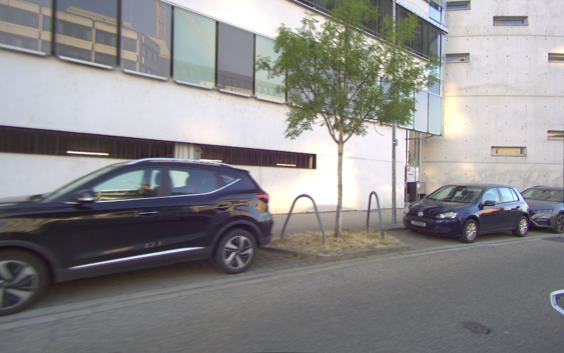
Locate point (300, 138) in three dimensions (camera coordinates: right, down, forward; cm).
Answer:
(66, -151, 1150)

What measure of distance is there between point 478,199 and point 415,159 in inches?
455

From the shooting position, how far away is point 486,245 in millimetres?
6771

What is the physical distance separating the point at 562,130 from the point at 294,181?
1866 cm

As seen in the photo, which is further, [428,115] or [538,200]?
[428,115]

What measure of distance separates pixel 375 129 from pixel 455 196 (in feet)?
18.5

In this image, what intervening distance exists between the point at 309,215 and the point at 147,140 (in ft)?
19.1

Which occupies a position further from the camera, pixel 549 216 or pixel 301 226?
pixel 549 216

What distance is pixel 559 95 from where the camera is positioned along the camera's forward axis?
18.0 m

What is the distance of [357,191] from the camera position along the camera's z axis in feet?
43.8

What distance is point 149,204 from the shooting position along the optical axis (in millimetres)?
3713

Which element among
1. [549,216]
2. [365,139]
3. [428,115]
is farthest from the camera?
[428,115]

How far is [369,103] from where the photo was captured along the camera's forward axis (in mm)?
5677

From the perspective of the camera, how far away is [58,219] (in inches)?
124

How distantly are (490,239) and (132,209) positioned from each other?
8313 millimetres

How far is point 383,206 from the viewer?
45.5ft

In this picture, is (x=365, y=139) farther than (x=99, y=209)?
Yes

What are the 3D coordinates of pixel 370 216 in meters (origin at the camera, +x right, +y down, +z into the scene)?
(3.06, 1.29, 10.24)

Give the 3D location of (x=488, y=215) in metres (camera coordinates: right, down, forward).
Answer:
(5.45, 0.93, 7.70)

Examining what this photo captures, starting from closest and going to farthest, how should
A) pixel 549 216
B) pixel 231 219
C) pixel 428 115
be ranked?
pixel 231 219
pixel 549 216
pixel 428 115

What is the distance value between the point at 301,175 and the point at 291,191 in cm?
75

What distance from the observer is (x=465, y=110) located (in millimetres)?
18132

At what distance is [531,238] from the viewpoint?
310 inches
